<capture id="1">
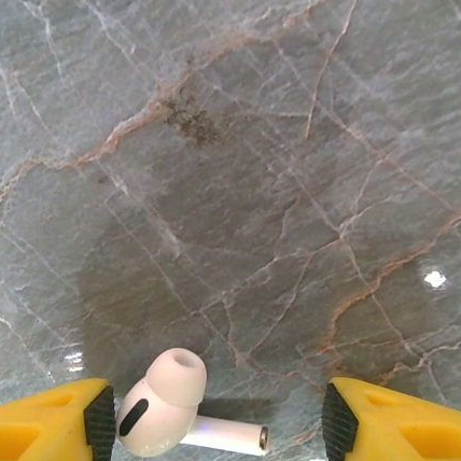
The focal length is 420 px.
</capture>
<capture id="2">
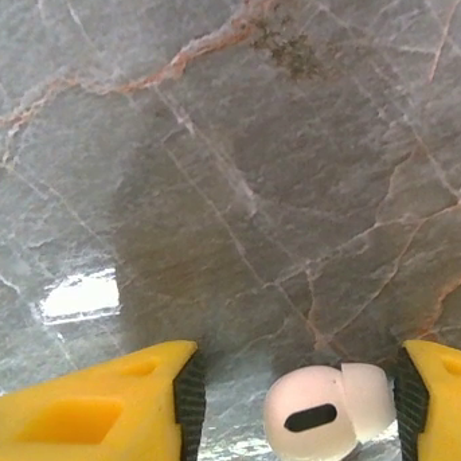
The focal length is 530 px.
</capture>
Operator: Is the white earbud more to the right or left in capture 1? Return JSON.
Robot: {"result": "left"}
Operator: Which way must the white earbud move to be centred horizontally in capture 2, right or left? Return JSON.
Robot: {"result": "left"}
